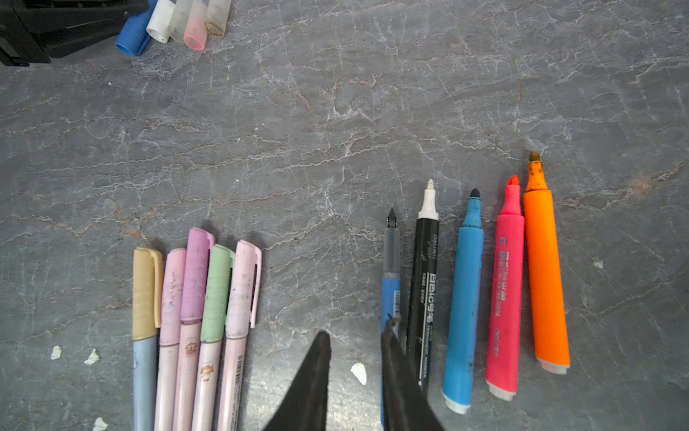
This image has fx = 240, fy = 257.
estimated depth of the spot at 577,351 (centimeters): 14.4
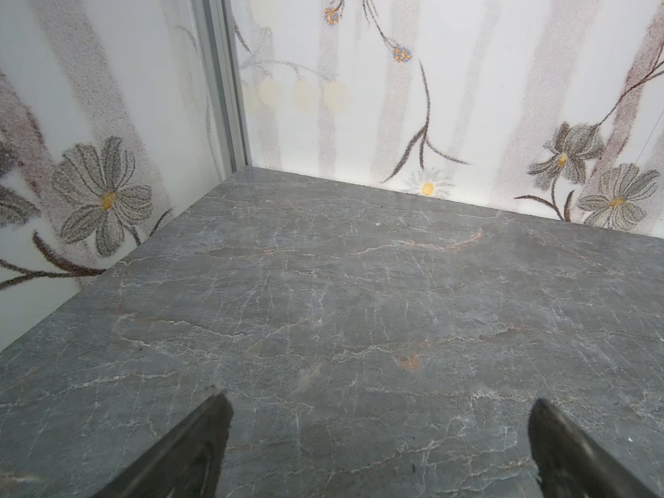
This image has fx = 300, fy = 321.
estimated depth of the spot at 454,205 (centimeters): 41.5
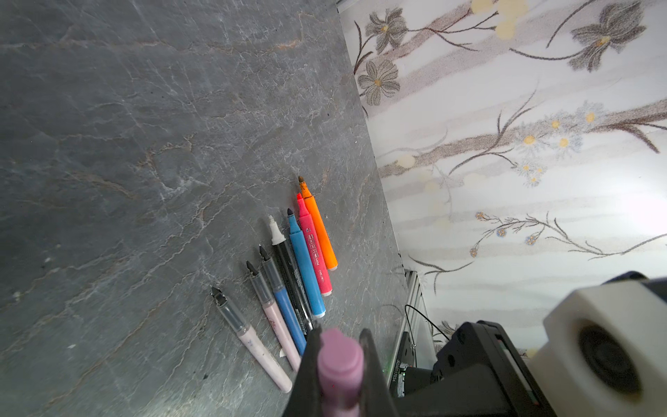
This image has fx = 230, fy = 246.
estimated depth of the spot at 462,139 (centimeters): 56.0
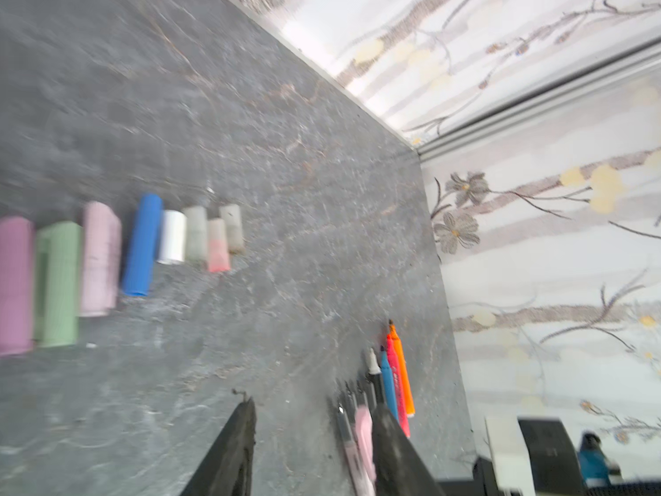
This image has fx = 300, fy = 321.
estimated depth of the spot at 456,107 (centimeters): 66.6
